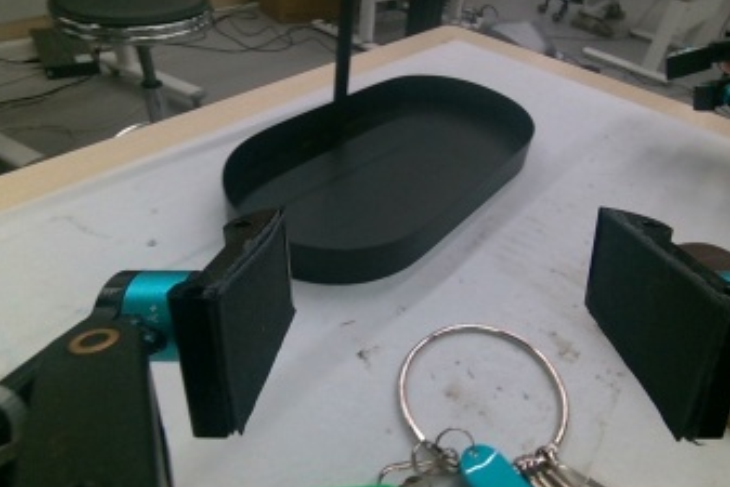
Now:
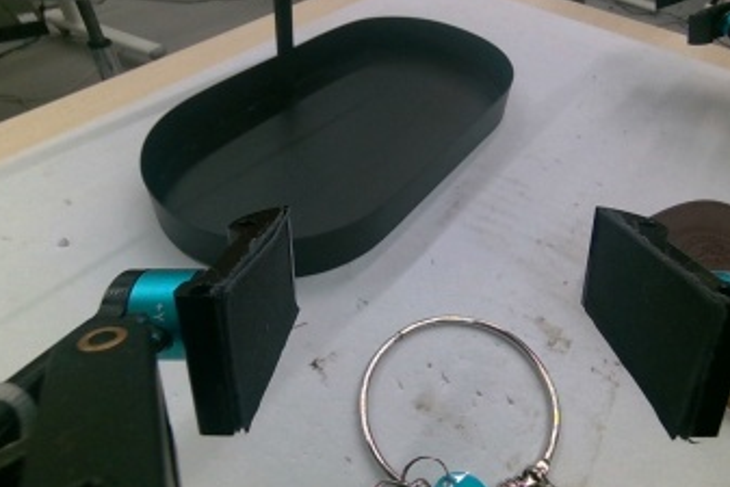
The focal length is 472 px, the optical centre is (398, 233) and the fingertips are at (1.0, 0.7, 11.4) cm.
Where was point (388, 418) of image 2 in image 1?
[422, 401]
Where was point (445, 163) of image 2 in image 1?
[473, 199]
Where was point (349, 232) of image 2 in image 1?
[388, 250]
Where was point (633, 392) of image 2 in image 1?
[633, 398]
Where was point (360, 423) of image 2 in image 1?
[398, 402]
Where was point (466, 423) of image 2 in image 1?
[488, 410]
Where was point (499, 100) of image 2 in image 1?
[520, 151]
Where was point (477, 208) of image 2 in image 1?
[500, 240]
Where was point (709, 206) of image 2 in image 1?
[708, 249]
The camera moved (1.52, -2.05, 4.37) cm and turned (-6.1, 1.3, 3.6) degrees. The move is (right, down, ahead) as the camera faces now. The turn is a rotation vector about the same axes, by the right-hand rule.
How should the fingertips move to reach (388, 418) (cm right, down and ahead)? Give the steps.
Same point in image 1: (422, 401)
Lens distortion: small
Corrected for the turn = (422, 401) rotated by (6.1, -1.3, -3.6) degrees = (419, 345)
Parallax in y = 345 - 418 = -73 px
Pixels from centre = 345 - 233 = 112 px
Depth = (focal length · move down - pixels from centre · move ahead) / parallax = (472 · (-2.05) - 112 · 4.37) / (-73) = (-967.6 - 489.44) / (-73) = -1457.04 / (-73) = 20.0 cm
Right of the camera = (x - centre x) · depth / focal length = (388 - 398) · 20.0 / 472 = -0.4 cm
Down from the camera = (y - centre y) · depth / focal length = (418 - 233) · 20.0 / 472 = 7.8 cm
From the fingertips = (right, down, depth) - fingertips = (-0.4, 7.8, 20.0) - (1.0, 0.7, 11.4) = (-1.4, 7.1, 8.6) cm
If I closed now, would that point be between the fingertips? no
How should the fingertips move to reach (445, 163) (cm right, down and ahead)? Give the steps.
Same point in image 1: (473, 199)
Lens distortion: small
Corrected for the turn = (473, 199) rotated by (6.1, -1.3, -3.6) degrees = (459, 144)
Parallax in y = 144 - 163 = -19 px
Pixels from centre = 144 - 233 = -89 px
Depth = (focal length · move down - pixels from centre · move ahead) / parallax = (472 · (-2.05) - (-89) · 4.37) / (-19) = (-967.6 - (-388.93)) / (-19) = -578.67 / (-19) = 30.5 cm
Right of the camera = (x - centre x) · depth / focal length = (445 - 398) · 30.5 / 472 = 3.0 cm
Down from the camera = (y - centre y) · depth / focal length = (163 - 233) · 30.5 / 472 = -4.5 cm
From the fingertips = (right, down, depth) - fingertips = (3.0, -4.5, 30.5) - (1.0, 0.7, 11.4) = (2.0, -5.2, 19.1) cm
If I closed now, would that point be between the fingertips? no
